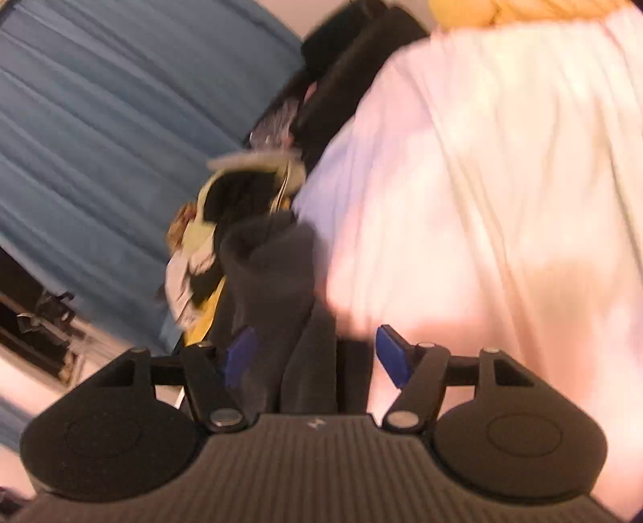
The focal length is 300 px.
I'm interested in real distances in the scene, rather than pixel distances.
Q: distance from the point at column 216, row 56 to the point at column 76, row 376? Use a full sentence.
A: The point at column 76, row 376 lies at a distance from the point at column 216, row 56 of about 1790 mm.
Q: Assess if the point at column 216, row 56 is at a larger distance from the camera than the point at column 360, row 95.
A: Yes
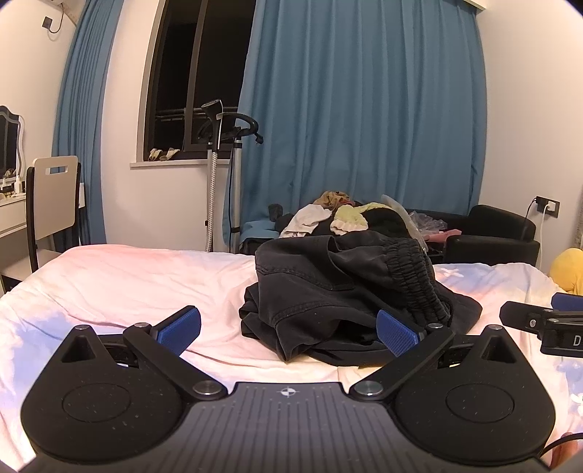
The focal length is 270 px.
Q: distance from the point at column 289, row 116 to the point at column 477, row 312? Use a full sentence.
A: The point at column 477, row 312 lies at a distance from the point at column 289, row 116 of about 1364 mm.
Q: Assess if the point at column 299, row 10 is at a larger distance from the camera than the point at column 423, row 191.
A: No
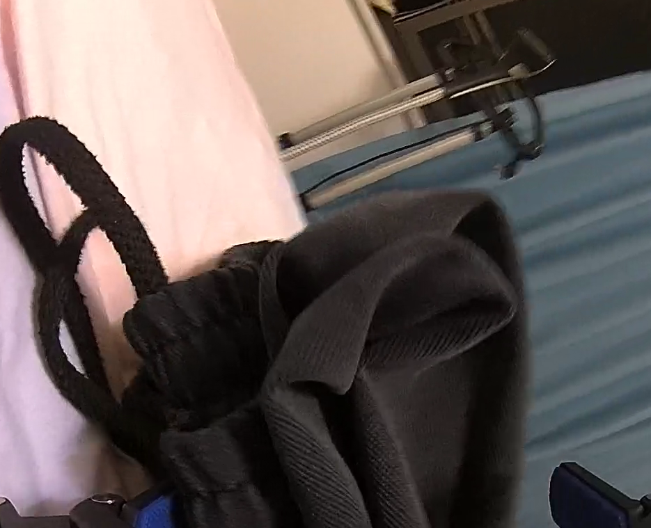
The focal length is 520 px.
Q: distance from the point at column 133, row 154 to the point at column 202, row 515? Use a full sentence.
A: The point at column 202, row 515 lies at a distance from the point at column 133, row 154 of about 171 mm.
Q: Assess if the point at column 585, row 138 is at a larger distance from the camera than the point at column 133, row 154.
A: Yes
